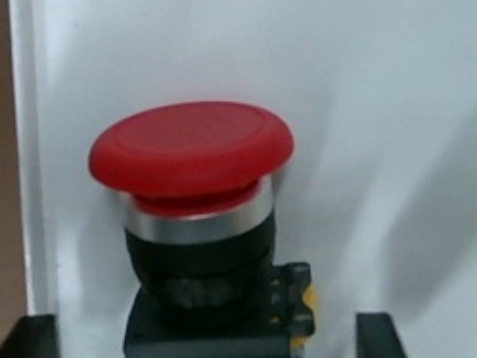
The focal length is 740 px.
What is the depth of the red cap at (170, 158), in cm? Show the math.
Actual size ≈ 4.6 cm
Edges: (89, 158), (286, 158)
Size in pixels = 286 - 89 = 197 px
Distance from the camera = focal length · actual size / size in pixels = 740 · 4.6 / 197 = 17.3 cm
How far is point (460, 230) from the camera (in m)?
0.210
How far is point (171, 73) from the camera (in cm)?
20.3
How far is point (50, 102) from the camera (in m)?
0.208
